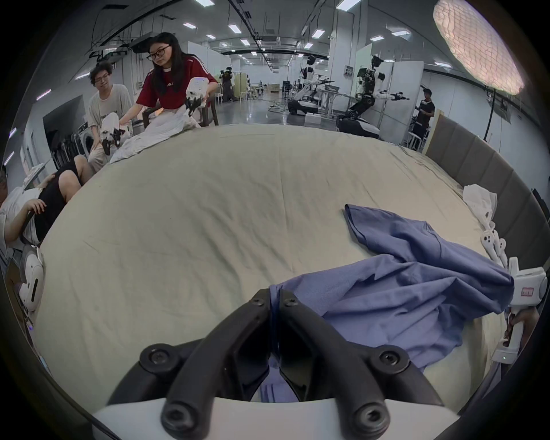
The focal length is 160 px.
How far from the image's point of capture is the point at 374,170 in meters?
0.443

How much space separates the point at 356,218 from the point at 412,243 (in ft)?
0.380

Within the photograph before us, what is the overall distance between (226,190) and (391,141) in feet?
10.653

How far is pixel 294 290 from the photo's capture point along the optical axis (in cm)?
15.7

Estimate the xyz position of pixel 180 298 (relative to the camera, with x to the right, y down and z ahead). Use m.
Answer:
(-0.120, 0.099, 0.167)

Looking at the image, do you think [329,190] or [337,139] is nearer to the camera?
[329,190]

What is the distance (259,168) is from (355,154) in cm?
37.5

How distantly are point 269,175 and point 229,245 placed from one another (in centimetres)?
20.4

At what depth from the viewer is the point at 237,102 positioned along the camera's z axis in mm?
4684

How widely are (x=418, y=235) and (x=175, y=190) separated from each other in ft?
1.638

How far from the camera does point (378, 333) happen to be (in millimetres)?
130

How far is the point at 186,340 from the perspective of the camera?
132 mm

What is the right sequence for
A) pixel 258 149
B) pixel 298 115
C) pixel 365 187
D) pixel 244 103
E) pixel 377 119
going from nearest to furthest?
pixel 365 187 → pixel 258 149 → pixel 377 119 → pixel 298 115 → pixel 244 103

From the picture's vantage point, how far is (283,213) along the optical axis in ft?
0.916

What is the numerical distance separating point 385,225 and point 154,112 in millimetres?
1610

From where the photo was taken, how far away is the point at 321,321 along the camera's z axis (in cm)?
6.9

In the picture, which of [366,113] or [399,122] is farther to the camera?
[366,113]

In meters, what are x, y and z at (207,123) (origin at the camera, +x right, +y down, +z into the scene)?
(-0.488, -0.695, 0.966)

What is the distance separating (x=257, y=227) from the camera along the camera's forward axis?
0.255 meters

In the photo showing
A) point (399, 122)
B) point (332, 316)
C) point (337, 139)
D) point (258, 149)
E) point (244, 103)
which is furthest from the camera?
point (244, 103)

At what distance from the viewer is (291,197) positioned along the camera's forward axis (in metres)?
0.312

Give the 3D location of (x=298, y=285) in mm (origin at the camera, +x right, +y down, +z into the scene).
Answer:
(24, 68, 162)

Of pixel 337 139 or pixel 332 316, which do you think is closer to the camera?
pixel 332 316
